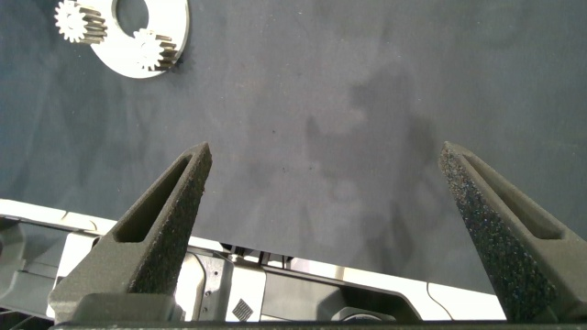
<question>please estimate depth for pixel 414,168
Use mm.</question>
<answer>309 mm</answer>
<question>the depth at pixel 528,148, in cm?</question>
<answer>27.9 cm</answer>
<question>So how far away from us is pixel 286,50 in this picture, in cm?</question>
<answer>30.6 cm</answer>
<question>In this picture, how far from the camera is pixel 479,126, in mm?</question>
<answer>284 mm</answer>
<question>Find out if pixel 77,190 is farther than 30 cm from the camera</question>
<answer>yes</answer>
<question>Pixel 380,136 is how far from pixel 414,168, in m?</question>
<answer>0.049 m</answer>
